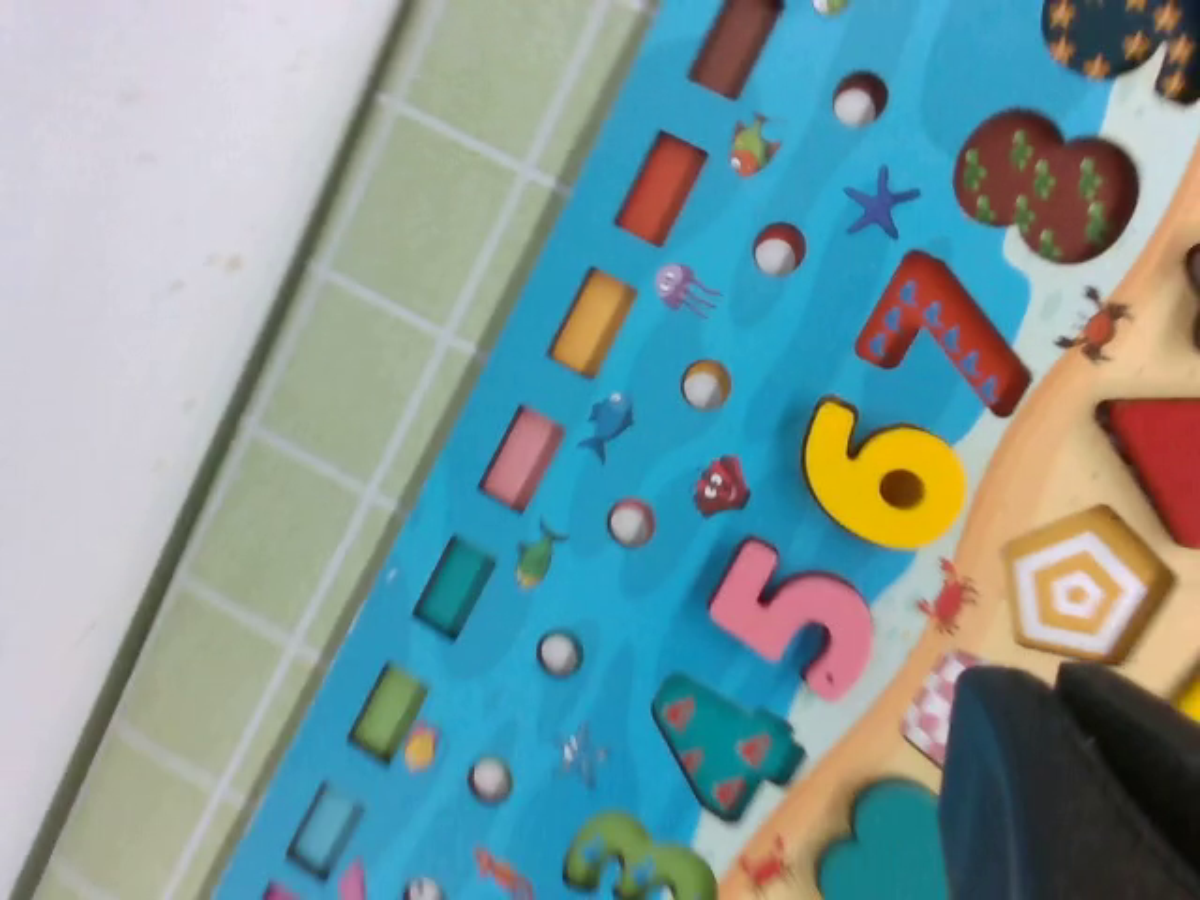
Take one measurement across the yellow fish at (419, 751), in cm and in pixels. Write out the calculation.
True size: about 1.3 cm
Edge pixels: (413, 771), (428, 727)
Apparent size = sqrt((428 - 413)^2 + (771 - 727)^2) = 46 px
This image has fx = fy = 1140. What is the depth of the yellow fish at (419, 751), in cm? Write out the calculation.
Distance from the camera = focal length * true size / apparent size = 1140 * 1.3 / 46 = 32.2 cm
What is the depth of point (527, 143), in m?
0.302
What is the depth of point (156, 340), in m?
0.301
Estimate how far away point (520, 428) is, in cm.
29.7
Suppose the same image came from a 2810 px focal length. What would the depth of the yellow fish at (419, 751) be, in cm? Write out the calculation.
Distance from the camera = focal length * true size / apparent size = 2810 * 1.3 / 46 = 79.4 cm
